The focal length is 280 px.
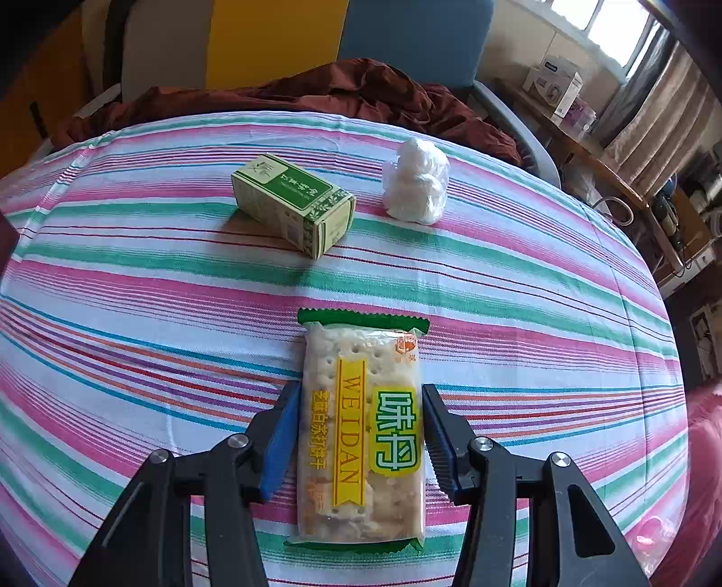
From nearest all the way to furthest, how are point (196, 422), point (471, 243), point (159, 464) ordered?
point (159, 464)
point (196, 422)
point (471, 243)

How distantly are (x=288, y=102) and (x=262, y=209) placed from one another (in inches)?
8.27

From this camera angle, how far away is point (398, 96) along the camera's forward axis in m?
0.342

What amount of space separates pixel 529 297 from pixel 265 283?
0.175 m

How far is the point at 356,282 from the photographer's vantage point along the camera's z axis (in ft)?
0.496

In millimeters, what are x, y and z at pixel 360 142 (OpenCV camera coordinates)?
(1, -158, 217)

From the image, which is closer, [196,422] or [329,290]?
[196,422]

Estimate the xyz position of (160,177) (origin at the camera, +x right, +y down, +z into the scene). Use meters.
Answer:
(-0.164, -0.114, 0.164)

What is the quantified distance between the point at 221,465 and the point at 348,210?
13.3 centimetres

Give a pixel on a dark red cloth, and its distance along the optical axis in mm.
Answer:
(316, 95), 271 mm

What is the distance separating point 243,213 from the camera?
160mm

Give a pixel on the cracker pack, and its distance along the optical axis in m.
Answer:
(361, 428), 0.101 m

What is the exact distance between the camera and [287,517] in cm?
9.3

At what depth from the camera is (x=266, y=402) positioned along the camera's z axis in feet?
0.379

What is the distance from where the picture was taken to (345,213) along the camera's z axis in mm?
144

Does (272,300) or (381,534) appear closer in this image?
(381,534)

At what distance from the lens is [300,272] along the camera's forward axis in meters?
0.148

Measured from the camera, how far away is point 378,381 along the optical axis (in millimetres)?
110

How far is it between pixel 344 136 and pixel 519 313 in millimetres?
211
